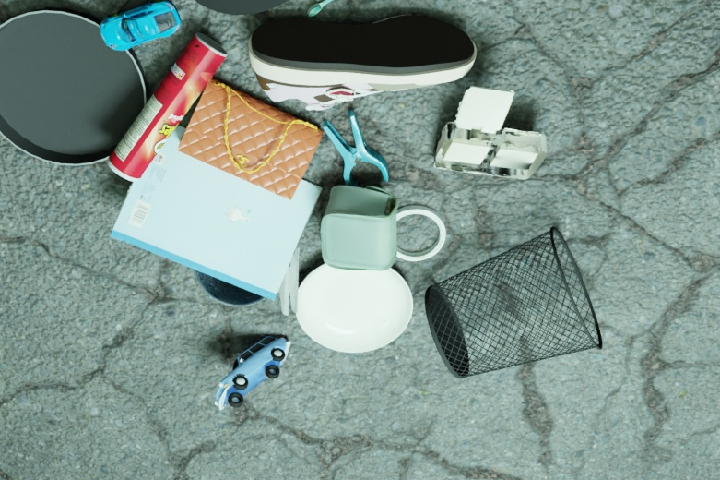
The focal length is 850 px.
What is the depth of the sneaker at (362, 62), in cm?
111.8
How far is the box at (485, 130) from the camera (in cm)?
113.9
